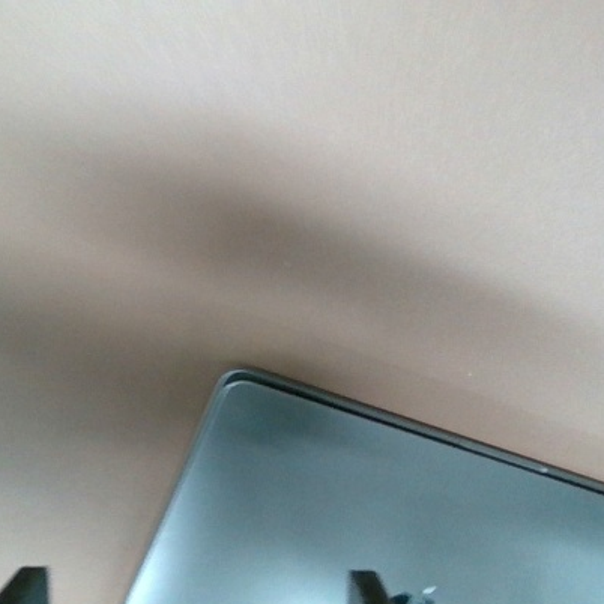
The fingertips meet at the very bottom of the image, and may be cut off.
how far is the laptop seen at column 382, row 543 off the gripper centerline, left or right in centimetres? Just the number. Positive means right. 9.1
What is the projected distance from the fingertips to the laptop seen at column 382, row 543 along the approach direction in centimetres? Just the number. 15.2
